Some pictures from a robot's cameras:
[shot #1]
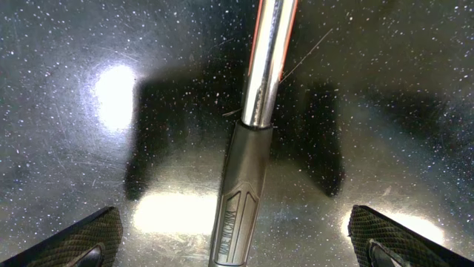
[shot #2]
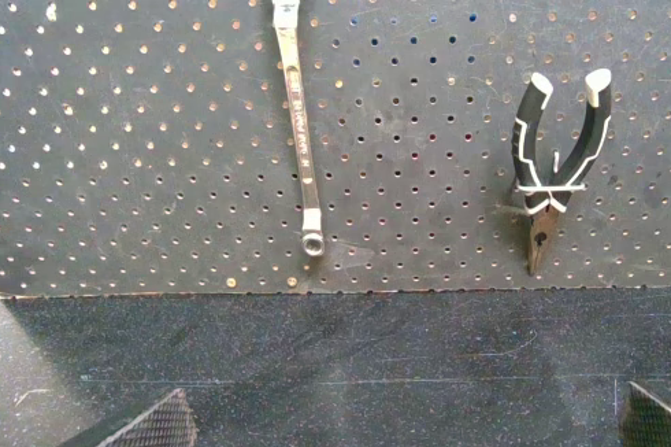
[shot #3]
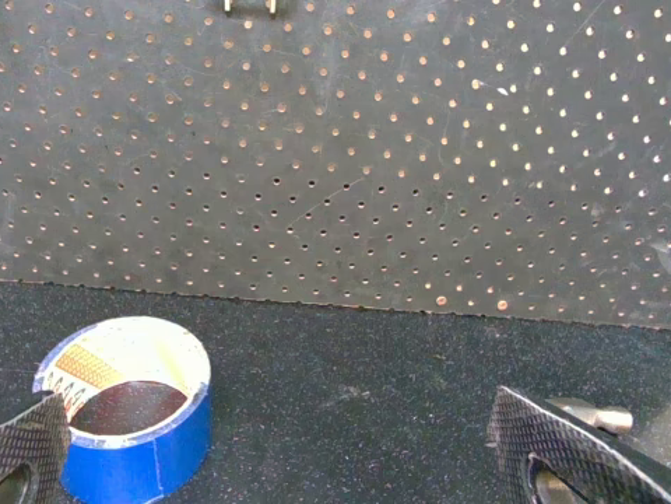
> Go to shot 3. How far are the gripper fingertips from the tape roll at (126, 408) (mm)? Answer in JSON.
{"result_mm": 211}
